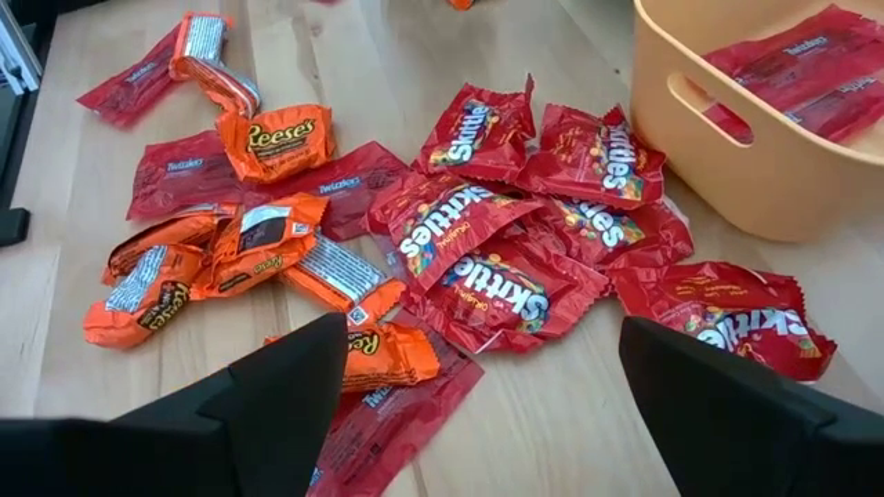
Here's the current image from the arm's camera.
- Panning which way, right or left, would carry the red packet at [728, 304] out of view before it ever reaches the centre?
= left
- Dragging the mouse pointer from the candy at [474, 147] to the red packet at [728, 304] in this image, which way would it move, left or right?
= right
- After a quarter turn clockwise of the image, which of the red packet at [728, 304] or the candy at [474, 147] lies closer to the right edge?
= the candy
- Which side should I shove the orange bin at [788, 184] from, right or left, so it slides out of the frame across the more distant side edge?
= right
